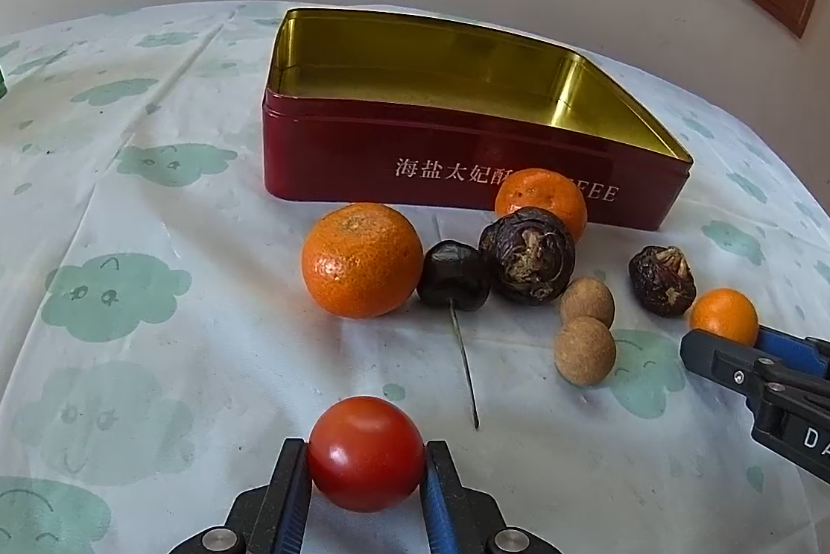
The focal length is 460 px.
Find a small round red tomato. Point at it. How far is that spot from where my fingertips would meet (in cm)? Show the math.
Where the fingertips would meet: at (362, 452), depth ~ 13.1 cm
Small round red tomato: at (366, 455), depth ~ 10.2 cm
Ahead = object depth - fingertip depth = 10.2 - 13.1 = -2.9 cm
Right of the fingertips ~ 0.1 cm
Down from the fingertips ~ -0.7 cm
Total distance = sqrt(ahead**2 + right**2 + down**2) = sqrt((-2.9)**2 + 0.1**2 + (-0.7)**2) = 3.0 cm
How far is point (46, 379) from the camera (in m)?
0.135
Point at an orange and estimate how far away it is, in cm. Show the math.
Position in the image: (362, 254)
Edge pixels: (301, 260), (422, 260)
Span in the image = 422 - 301 = 121 px
Real span ~ 4.1 cm
Distance = focal length * real span / span in the image = 460 * 4.1 / 121 = 15.6 cm
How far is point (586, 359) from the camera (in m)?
0.145
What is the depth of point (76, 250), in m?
0.173
